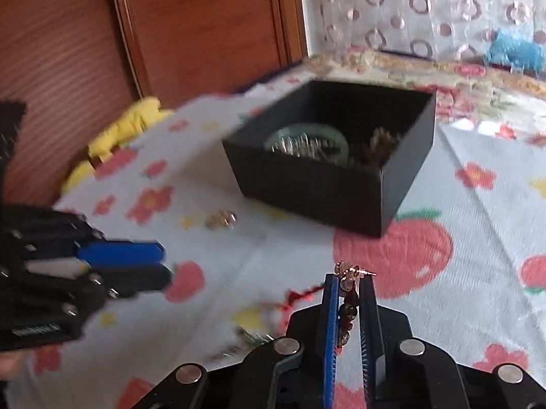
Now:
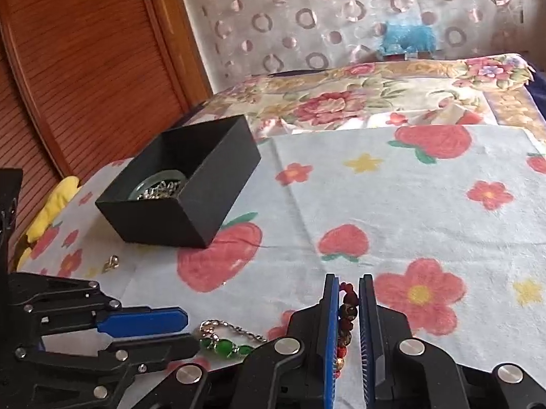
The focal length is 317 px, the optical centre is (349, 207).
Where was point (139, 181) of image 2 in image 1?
[276, 128]
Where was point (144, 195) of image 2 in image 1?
[281, 147]
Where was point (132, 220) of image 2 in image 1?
[275, 178]
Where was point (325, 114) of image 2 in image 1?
hidden
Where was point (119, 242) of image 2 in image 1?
[235, 193]
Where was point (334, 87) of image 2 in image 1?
[442, 81]
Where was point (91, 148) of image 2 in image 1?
[177, 75]
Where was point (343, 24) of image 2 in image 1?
[455, 20]
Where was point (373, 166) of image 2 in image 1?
out of view
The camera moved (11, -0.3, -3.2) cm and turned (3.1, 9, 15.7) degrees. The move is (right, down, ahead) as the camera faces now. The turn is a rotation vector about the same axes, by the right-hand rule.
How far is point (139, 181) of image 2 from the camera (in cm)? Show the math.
Same point in image 1: (276, 128)
Lens distortion: too large to triangulate
Estimated depth ≈ 29.0 cm
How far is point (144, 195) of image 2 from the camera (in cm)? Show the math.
Same point in image 1: (281, 147)
Lens distortion: too large to triangulate
Estimated depth ≈ 28.9 cm
